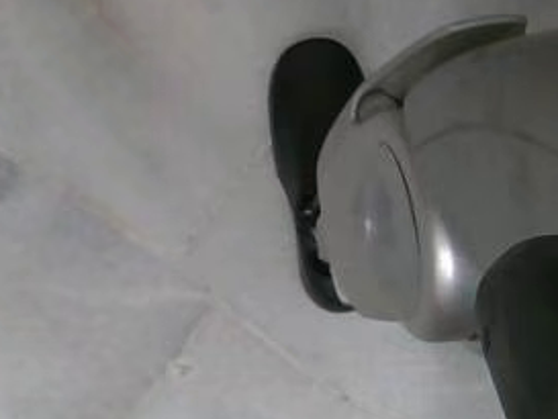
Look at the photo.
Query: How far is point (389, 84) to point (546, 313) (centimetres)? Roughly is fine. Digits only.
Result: 21
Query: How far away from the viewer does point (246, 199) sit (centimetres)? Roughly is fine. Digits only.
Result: 60
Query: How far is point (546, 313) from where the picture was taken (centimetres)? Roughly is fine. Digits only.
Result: 9
